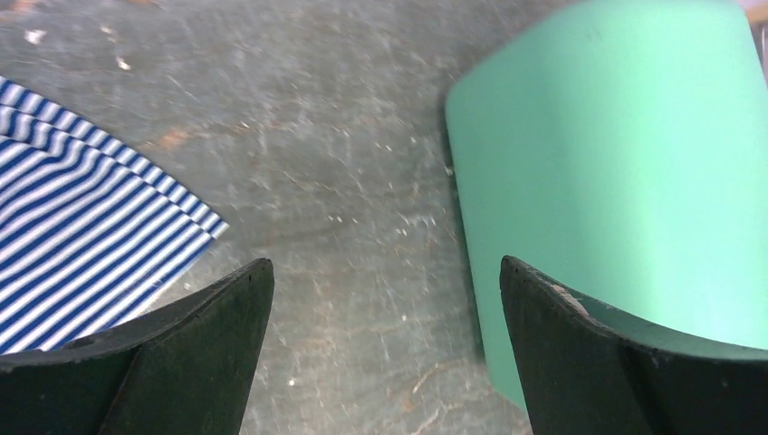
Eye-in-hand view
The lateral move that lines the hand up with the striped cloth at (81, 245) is nineteen centimetres left.
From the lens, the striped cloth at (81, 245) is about twenty-four centimetres away.
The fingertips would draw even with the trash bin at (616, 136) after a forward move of nine centimetres.
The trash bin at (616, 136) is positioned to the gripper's right.
